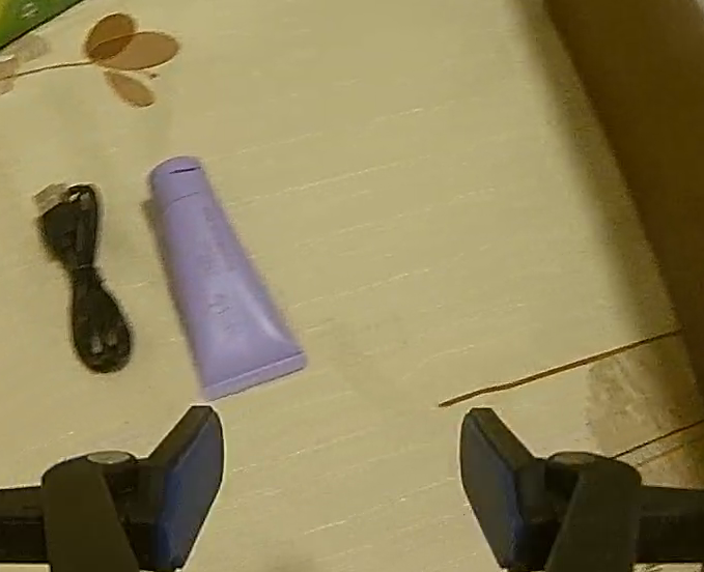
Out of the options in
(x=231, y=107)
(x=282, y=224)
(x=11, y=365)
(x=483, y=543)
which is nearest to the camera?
(x=483, y=543)

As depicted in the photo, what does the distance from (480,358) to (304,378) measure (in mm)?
77

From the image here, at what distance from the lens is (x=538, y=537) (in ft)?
0.334

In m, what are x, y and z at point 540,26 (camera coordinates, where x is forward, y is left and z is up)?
(0.467, -0.122, 0.165)

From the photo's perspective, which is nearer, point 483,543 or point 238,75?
point 483,543

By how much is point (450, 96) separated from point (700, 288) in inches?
6.96

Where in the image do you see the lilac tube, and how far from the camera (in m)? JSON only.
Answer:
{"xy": [222, 290], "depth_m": 0.325}

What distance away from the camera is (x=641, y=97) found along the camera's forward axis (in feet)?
1.211

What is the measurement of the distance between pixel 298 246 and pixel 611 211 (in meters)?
0.163

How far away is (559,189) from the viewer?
391 millimetres

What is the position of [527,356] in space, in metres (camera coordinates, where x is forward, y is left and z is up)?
(0.337, -0.078, -0.032)

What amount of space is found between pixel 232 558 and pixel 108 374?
95 mm

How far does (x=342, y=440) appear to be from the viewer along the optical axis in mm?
309

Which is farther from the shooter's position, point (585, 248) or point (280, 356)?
point (585, 248)

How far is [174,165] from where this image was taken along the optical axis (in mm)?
344

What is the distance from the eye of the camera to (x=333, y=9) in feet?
1.492

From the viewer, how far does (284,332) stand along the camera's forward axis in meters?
0.328

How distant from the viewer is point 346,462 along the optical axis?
304 mm

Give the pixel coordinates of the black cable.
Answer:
(82, 283)
